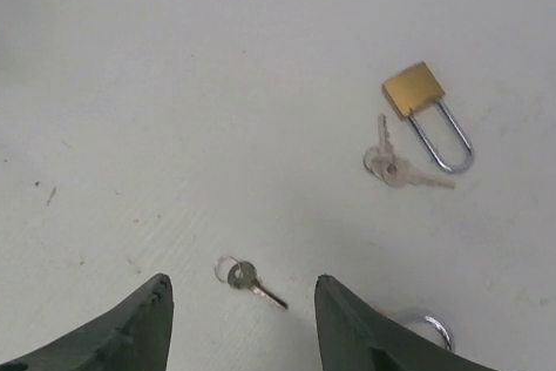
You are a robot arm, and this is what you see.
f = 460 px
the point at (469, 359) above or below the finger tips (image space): below
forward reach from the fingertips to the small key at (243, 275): 83 mm
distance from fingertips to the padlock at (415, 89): 202 mm
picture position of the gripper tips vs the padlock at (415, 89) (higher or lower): lower
